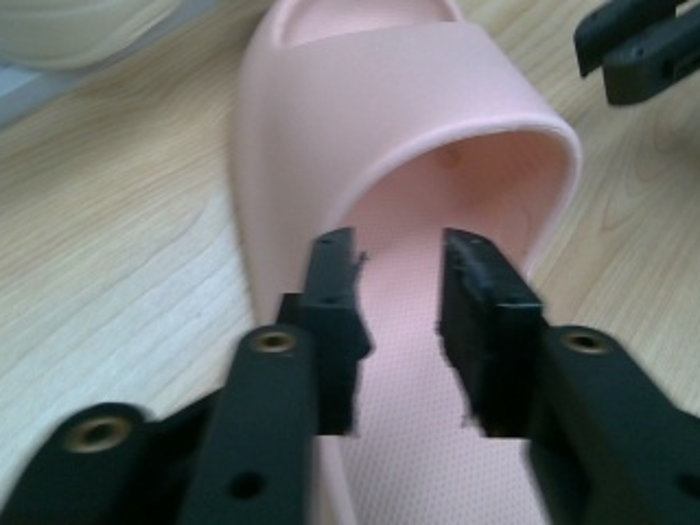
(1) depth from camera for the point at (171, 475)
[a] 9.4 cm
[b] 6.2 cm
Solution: b
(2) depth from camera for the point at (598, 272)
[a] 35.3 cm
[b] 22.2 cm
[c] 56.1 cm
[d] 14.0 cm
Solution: b
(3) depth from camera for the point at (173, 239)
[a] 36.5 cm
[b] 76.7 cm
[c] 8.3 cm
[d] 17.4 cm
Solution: d
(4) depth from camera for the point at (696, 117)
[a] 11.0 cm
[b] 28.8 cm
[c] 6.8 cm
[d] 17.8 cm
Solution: b
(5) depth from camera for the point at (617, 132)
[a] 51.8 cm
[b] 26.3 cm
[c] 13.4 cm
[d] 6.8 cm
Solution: b
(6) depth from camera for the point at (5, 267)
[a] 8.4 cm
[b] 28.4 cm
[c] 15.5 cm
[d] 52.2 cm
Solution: c
